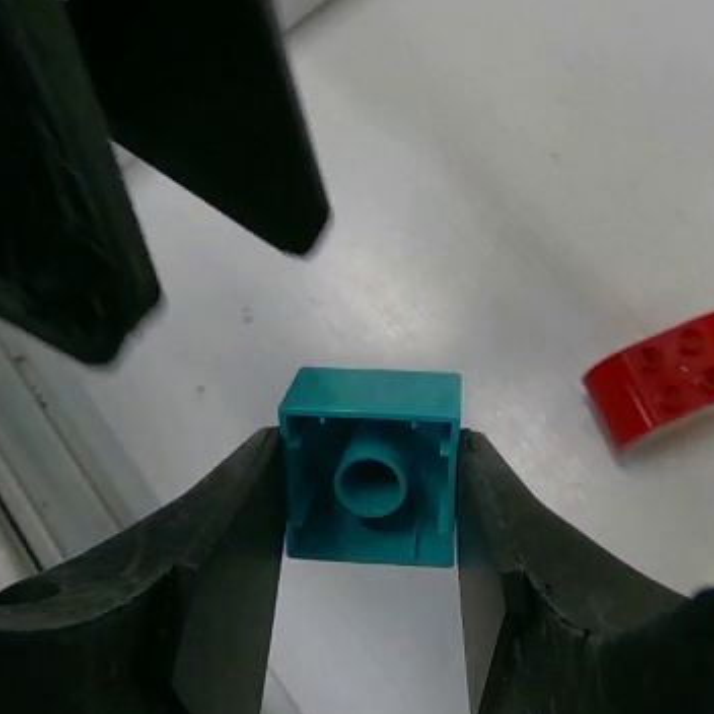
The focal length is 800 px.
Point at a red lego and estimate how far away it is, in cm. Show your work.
Position in the image: (696, 364)
Edges: (655, 336), (690, 412)
Apparent size = sqrt((690 - 655)^2 + (412 - 336)^2) = 84 px
Physical size ≈ 3.0 cm
Depth = focal length * physical size / apparent size = 800 * 3.0 / 84 = 28.6 cm
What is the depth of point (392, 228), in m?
0.372
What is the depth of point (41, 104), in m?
0.089
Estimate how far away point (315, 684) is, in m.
0.318
